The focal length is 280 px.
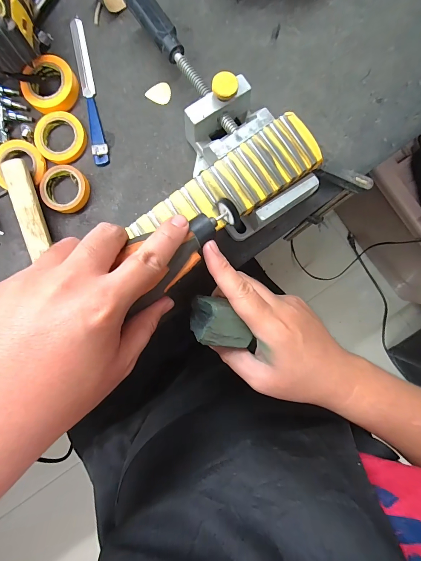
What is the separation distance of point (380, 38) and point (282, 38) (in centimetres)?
11.0

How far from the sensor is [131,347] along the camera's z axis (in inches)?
7.64

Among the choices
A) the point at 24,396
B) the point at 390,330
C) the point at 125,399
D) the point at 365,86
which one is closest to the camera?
the point at 24,396

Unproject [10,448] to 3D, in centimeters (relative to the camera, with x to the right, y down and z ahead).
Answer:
(-10.5, 8.8, 14.5)

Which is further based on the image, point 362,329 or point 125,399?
point 362,329

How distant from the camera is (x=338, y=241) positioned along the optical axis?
3.445 ft

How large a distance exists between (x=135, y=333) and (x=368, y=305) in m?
1.056

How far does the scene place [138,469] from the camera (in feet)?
1.152

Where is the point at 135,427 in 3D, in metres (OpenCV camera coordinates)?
(-0.119, 0.234, 0.442)

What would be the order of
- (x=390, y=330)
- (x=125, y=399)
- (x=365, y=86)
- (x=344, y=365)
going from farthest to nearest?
(x=390, y=330) > (x=125, y=399) > (x=365, y=86) > (x=344, y=365)

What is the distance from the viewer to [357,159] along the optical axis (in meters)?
0.307

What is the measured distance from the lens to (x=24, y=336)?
14.8 centimetres

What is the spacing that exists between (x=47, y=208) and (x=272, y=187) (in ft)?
0.813

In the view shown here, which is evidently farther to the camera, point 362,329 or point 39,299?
point 362,329

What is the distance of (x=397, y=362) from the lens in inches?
38.70

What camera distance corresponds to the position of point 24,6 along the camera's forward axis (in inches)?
10.96

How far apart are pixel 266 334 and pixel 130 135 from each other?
0.269 meters

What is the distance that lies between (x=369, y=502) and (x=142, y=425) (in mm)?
328

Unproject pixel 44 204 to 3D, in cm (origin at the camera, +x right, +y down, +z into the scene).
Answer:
(-18.6, -8.5, 31.0)

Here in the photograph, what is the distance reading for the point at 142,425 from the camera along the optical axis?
17.01 inches

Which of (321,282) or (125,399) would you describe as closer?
(125,399)

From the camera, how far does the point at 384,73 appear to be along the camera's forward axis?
1.011 ft

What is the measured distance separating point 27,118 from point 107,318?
0.314 metres
